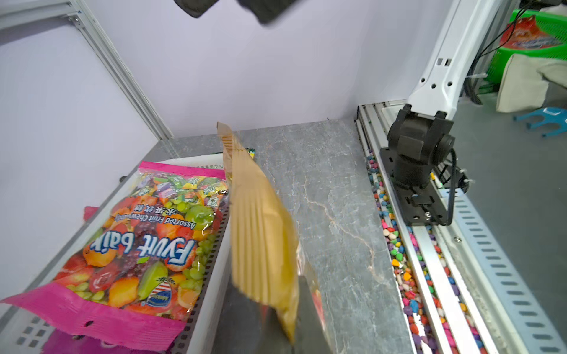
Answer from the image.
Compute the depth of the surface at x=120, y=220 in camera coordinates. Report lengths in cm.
About 31.8 cm
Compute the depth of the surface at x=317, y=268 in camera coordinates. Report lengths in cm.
About 32.9 cm
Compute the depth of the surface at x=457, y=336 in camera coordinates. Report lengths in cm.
About 24.5 cm
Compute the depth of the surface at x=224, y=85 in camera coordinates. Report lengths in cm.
About 62.8 cm
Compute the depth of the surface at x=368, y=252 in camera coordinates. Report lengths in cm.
About 33.2 cm
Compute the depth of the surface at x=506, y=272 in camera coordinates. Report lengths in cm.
About 27.8 cm
